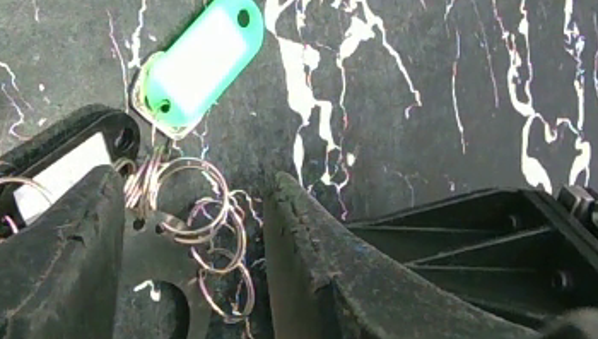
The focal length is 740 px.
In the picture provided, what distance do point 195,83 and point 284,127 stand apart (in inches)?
1.75

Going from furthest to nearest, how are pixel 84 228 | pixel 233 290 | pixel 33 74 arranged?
pixel 233 290 → pixel 33 74 → pixel 84 228

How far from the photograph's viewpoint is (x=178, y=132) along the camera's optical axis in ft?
0.72

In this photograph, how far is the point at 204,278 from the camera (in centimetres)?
23.8

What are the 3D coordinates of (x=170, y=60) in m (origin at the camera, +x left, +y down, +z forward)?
(0.038, -0.032, 0.211)

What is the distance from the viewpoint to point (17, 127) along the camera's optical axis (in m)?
0.18

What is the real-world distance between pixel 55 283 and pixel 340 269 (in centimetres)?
3.4

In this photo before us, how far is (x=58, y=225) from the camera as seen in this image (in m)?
0.10

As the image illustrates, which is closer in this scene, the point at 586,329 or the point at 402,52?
the point at 586,329

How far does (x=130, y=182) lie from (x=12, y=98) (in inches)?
1.75

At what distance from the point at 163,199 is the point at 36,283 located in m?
0.14

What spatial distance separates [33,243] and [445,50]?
237 millimetres

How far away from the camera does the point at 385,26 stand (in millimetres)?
279

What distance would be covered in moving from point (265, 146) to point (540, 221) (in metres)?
0.09

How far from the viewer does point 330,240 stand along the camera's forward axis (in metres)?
0.10

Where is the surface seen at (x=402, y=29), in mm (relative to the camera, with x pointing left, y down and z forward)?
(-39, -54, 287)

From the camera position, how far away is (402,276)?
94 millimetres

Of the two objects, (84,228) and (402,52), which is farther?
(402,52)

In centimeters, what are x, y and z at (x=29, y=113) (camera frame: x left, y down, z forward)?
(7.1, -1.4, 18.7)

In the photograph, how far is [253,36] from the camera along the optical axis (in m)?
0.23

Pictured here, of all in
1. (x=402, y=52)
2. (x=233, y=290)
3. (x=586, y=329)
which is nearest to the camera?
(x=586, y=329)

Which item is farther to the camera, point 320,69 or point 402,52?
point 402,52

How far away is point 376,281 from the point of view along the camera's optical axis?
0.295 feet
